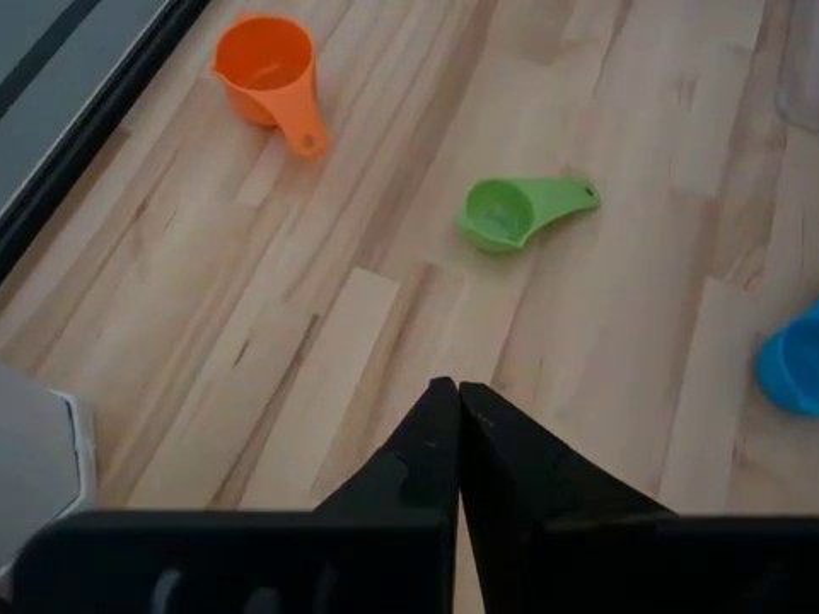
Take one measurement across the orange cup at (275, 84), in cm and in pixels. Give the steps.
Physical span: about 7.2 cm
Edge pixels: (227, 92), (315, 78)
Span in the image = sqrt((315 - 227)^2 + (92 - 78)^2) = 89 px
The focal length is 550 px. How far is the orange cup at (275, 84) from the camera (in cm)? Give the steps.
Distance = focal length * physical span / span in the image = 550 * 7.2 / 89 = 44.5 cm
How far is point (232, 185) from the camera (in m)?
0.47
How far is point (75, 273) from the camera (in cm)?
43.6
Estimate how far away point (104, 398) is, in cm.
40.3
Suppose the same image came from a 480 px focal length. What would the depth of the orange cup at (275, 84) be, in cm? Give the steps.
Distance = focal length * physical span / span in the image = 480 * 7.2 / 89 = 38.8 cm
